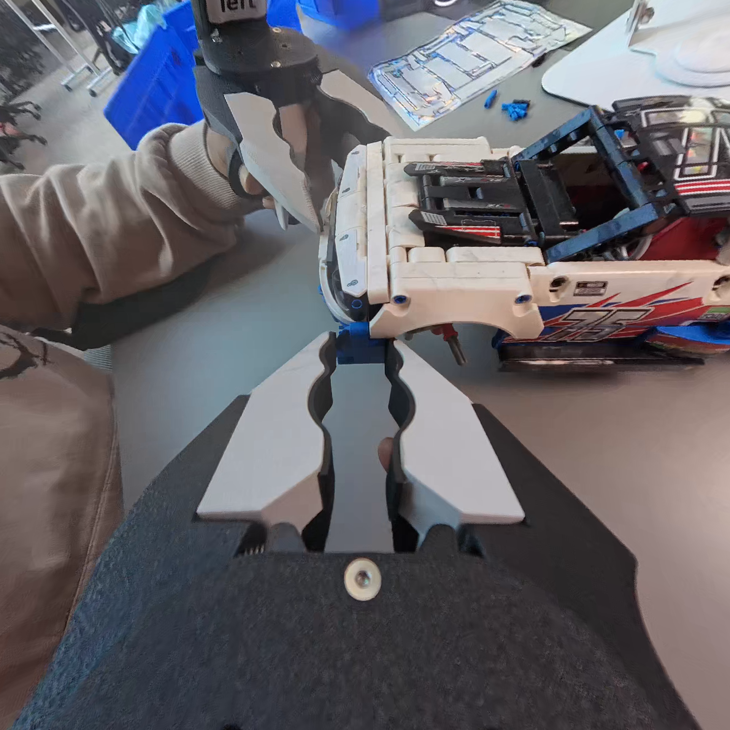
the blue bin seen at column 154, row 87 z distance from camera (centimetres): 43
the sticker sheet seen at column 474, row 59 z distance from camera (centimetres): 36
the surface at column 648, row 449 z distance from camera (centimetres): 16
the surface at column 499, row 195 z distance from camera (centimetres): 13
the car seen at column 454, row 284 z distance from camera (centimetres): 12
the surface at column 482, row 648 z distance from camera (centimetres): 4
